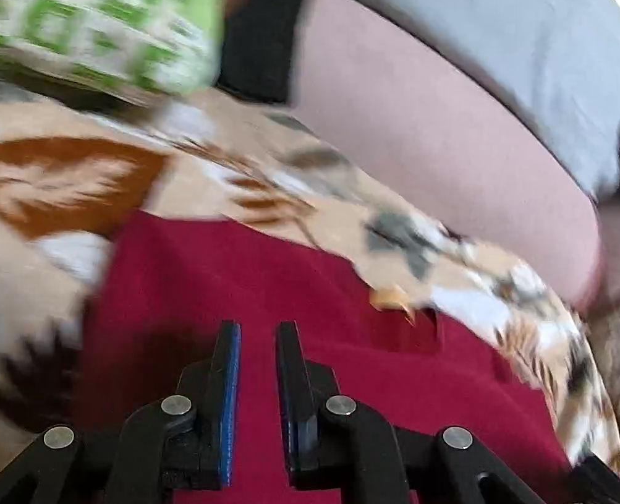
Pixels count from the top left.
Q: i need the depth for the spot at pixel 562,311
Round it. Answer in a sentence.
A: That's 0.53 meters.
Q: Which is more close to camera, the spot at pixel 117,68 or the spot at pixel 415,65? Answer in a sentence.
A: The spot at pixel 117,68 is nearer.
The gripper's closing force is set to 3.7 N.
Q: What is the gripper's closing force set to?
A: 3.7 N
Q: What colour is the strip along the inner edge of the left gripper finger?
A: The strip is blue.
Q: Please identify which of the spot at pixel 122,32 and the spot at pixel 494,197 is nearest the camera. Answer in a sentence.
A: The spot at pixel 122,32 is closer to the camera.
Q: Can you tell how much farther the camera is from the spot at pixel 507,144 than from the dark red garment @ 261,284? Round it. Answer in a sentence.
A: It's 0.25 meters farther away.
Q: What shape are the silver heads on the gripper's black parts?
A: Round
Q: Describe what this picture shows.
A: A black two-fingered gripper is held over a dark red piece of fabric lying on a leaf-patterned cloth, with a pink padded surface and a green and white item behind.
